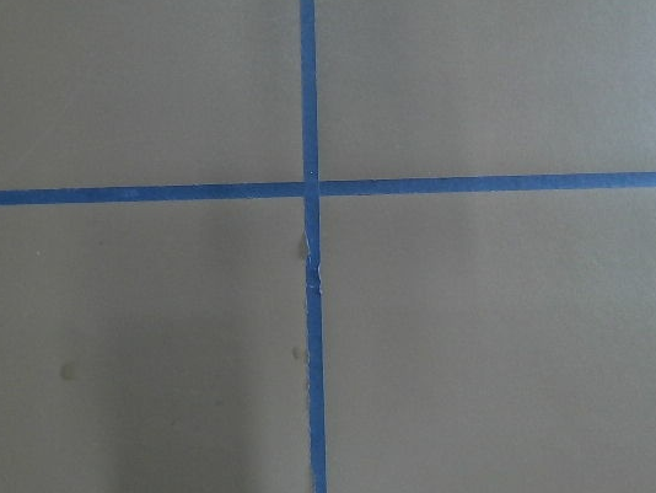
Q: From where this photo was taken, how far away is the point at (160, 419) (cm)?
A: roughly 36.4 centimetres
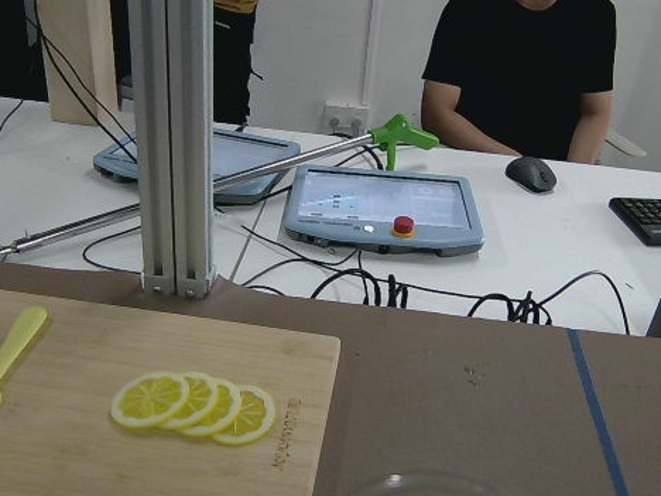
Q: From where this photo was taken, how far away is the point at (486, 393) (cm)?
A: roughly 58.2 centimetres
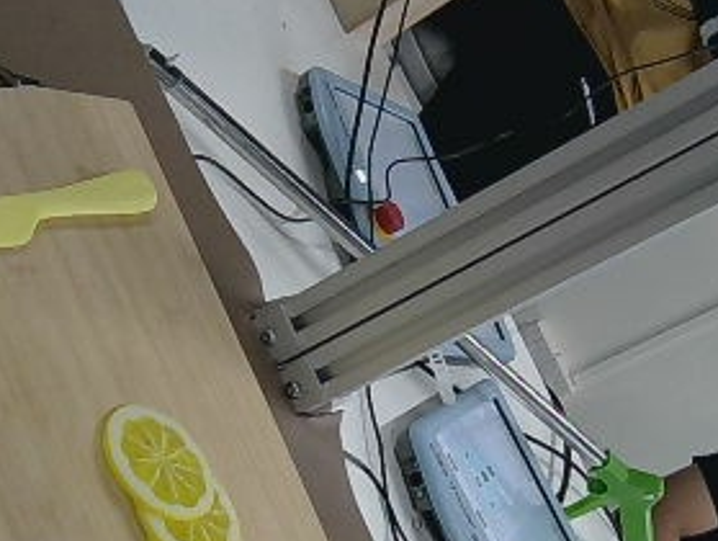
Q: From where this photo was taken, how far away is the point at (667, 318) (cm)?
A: roughly 250.9 centimetres
